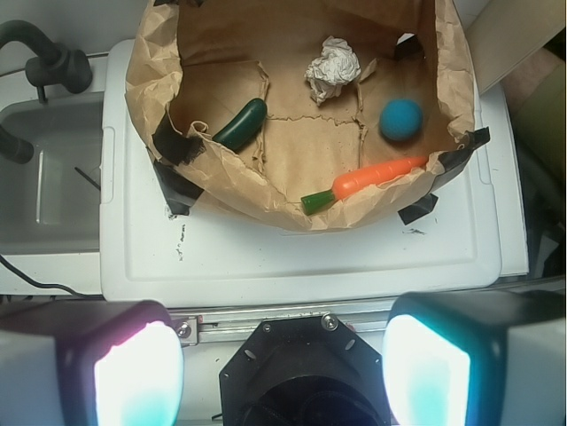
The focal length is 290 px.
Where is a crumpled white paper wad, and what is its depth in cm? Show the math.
Location: (332, 67)
Opposite edges: (311, 88), (352, 48)
Span in pixels = √((352 − 311)² + (88 − 48)²) = 57 px
Physical span ≈ 5.3 cm
Depth = focal length × physical span / span in pixels = 290 × 5.3 / 57 = 27.0 cm
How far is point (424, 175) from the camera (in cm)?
17.3
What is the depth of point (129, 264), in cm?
28.5
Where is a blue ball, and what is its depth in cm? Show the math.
Location: (400, 118)
Opposite edges: (379, 120), (422, 120)
Span in pixels = 422 − 379 = 43 px
Physical span ≈ 3.8 cm
Depth = focal length × physical span / span in pixels = 290 × 3.8 / 43 = 25.6 cm
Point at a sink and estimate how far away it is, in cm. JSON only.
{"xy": [44, 169], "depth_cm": 35.4}
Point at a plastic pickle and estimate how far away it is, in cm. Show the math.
Location: (239, 123)
Opposite edges: (234, 117), (254, 137)
Span in pixels = √((254 − 234)² + (137 − 117)²) = 28 px
Physical span ≈ 2.7 cm
Depth = focal length × physical span / span in pixels = 290 × 2.7 / 28 = 28.0 cm
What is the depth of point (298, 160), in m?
0.297
